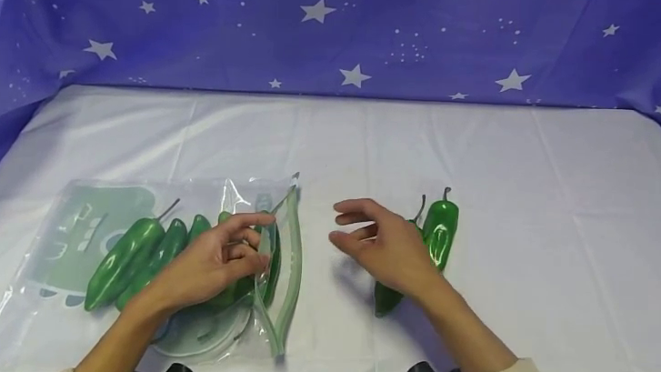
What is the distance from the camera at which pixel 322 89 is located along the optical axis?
2.245ft

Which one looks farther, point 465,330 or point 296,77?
point 296,77

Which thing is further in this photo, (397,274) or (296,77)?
(296,77)

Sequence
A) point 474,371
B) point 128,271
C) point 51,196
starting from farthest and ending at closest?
point 51,196 → point 128,271 → point 474,371

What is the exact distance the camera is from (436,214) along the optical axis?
0.544 metres

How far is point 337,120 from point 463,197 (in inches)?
9.51

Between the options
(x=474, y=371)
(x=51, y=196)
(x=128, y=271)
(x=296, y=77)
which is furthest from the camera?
(x=296, y=77)

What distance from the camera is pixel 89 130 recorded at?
653 mm

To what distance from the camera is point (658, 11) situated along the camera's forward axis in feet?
1.819

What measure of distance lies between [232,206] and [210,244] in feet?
0.474

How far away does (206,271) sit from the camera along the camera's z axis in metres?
0.401

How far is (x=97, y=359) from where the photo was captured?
36.2 cm

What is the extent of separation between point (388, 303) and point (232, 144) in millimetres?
340

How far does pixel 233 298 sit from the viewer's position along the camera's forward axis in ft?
1.552

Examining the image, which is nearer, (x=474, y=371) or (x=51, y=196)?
(x=474, y=371)

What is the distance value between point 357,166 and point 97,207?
352mm

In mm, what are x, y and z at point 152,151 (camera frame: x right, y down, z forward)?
(-258, -56, 628)

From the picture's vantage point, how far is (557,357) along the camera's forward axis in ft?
1.486

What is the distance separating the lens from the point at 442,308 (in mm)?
360

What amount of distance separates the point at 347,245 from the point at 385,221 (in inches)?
1.80

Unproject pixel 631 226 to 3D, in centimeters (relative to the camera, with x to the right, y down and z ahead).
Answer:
(40.6, 6.1, 56.4)

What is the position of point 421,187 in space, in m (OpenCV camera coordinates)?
(0.129, 0.002, 0.598)

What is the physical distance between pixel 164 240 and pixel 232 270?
5.75 inches
